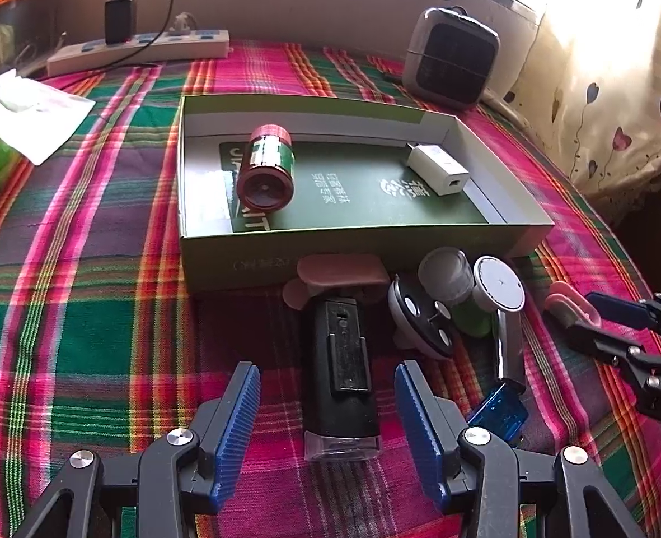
Query: Which is nearer in depth, the spot at (140,383) or the spot at (588,159)?
Result: the spot at (140,383)
Query: Please give distance of the spot at (576,202) from the spot at (389,167).
Result: 28.0cm
Query: Depth estimate for the spot at (576,202), please.
Result: 35.2cm
Query: I'd like to know which is nearer the camera: the spot at (449,274) or the spot at (315,413).
Result: the spot at (315,413)
Query: Please report the distance between the lens and the spot at (389,167).
Result: 26.2cm
